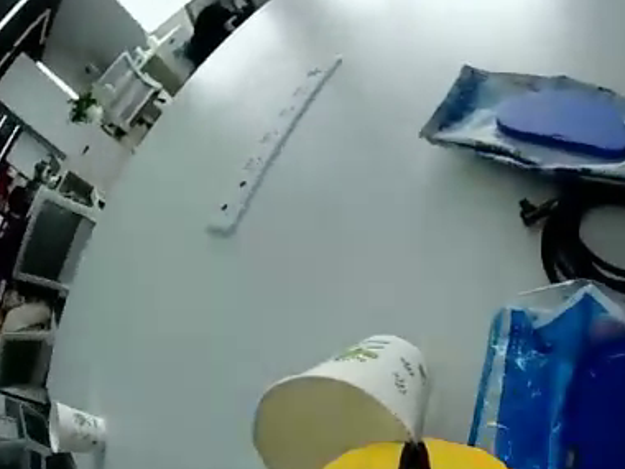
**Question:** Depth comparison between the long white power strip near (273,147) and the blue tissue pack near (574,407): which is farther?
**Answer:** Probably the long white power strip.

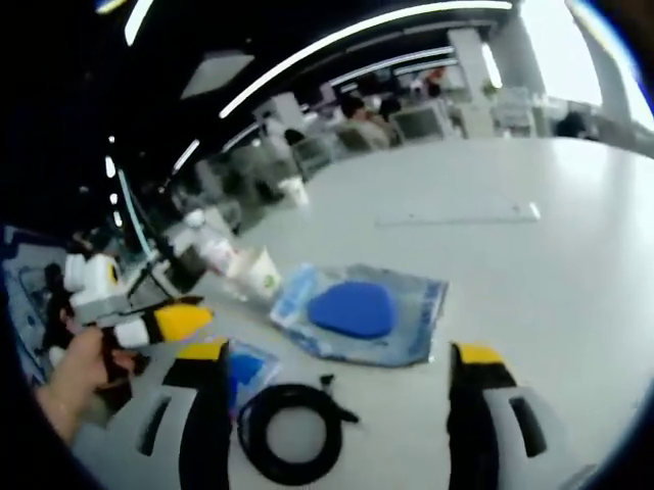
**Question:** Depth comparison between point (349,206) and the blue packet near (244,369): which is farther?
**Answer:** Probably point (349,206).

